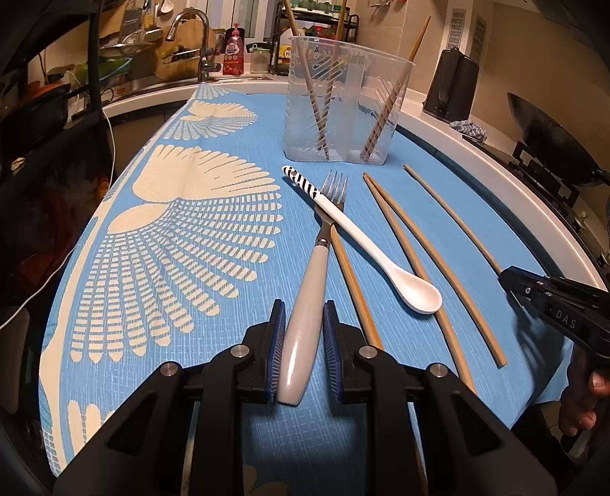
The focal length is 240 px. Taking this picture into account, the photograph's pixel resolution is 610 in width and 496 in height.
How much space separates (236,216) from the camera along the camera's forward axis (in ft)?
0.606

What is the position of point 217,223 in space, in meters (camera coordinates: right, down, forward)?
(-0.070, -0.020, 0.176)

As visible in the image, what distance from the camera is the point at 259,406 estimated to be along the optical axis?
0.091 metres

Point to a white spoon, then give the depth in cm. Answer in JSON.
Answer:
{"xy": [365, 240], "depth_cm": 16.7}

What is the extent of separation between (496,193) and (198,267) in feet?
1.338

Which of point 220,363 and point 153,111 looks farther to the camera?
point 153,111

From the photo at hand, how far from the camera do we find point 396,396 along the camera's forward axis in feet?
0.181

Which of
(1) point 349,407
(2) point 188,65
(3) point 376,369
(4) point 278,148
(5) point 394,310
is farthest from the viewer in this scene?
(2) point 188,65

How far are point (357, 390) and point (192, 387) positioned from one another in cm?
5.5

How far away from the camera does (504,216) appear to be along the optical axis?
0.865ft

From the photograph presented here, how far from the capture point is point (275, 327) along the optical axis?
3.92 inches

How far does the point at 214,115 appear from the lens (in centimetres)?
38.4

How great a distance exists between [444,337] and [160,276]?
0.609ft

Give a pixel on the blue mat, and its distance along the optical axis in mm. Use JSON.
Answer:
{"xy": [209, 340], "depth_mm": 111}

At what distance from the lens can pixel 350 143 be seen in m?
0.275

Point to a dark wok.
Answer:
[549, 129]

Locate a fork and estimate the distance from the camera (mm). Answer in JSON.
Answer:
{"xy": [309, 305], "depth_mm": 123}

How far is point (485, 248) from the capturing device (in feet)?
0.641

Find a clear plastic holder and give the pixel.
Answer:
(343,102)

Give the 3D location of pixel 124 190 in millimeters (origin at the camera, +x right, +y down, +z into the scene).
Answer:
(-177, -56, 173)

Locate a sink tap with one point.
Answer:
[204, 43]

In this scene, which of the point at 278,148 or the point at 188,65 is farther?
the point at 188,65

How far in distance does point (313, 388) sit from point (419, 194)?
0.247 metres
